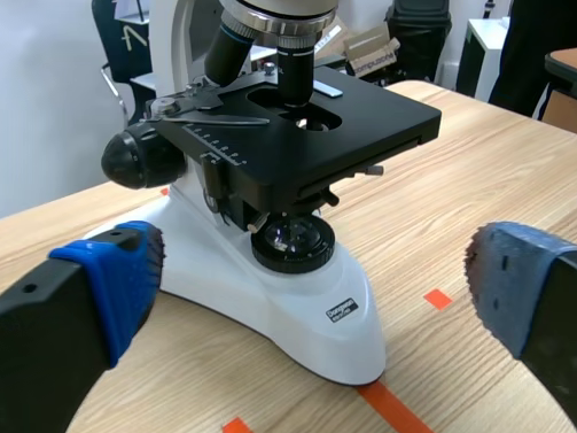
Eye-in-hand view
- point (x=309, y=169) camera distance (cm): 22.8
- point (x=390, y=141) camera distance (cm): 25.9
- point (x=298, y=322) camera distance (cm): 31.5
